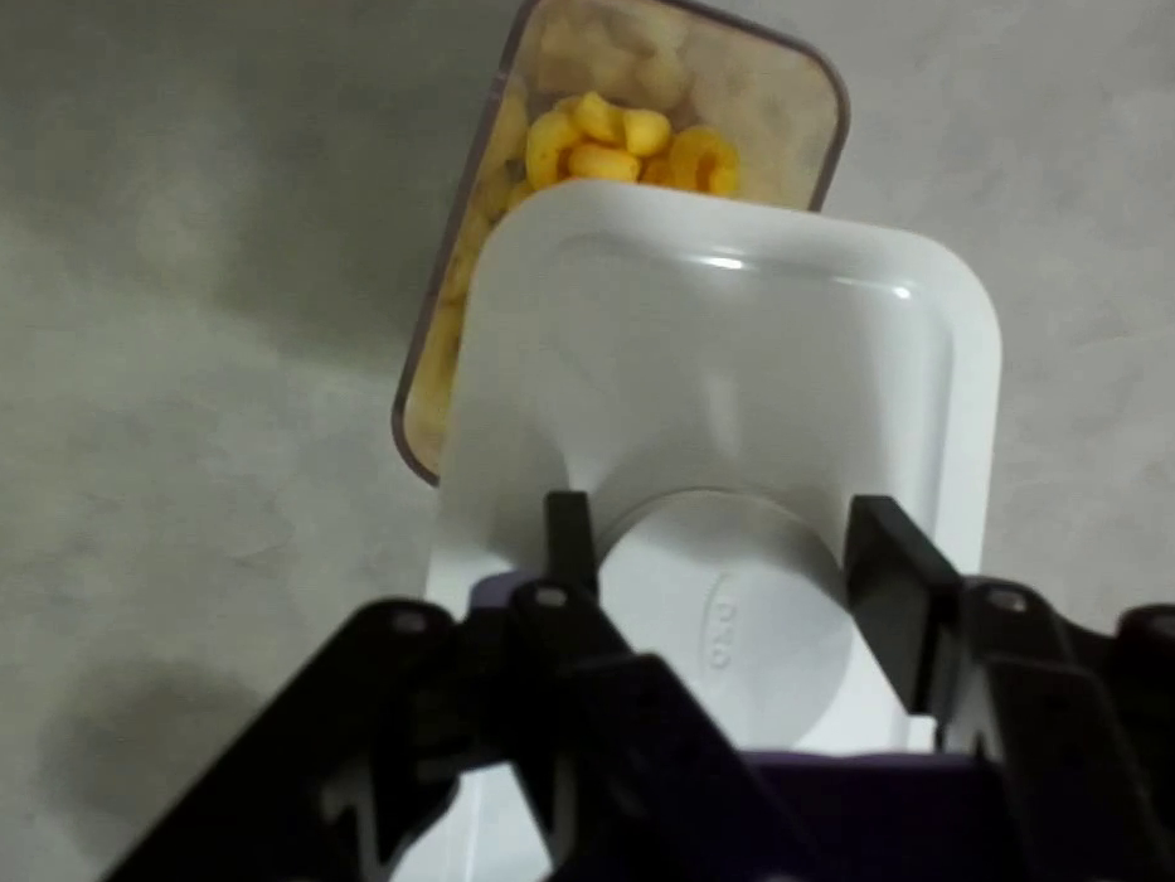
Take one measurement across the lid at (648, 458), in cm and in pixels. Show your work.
Physical size ~ 10.7 cm
Edges: (451, 426), (984, 514)
Size in pixels = sqrt((984 - 451)**2 + (514 - 426)**2) = 540 px
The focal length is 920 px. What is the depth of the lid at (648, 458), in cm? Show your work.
Distance = focal length * physical size / size in pixels = 920 * 10.7 / 540 = 18.2 cm
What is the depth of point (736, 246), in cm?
17.5
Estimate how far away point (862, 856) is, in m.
0.084
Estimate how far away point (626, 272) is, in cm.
17.4
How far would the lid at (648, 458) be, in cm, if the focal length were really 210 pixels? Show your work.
Distance = focal length * physical size / size in pixels = 210 * 10.7 / 540 = 4.2 cm
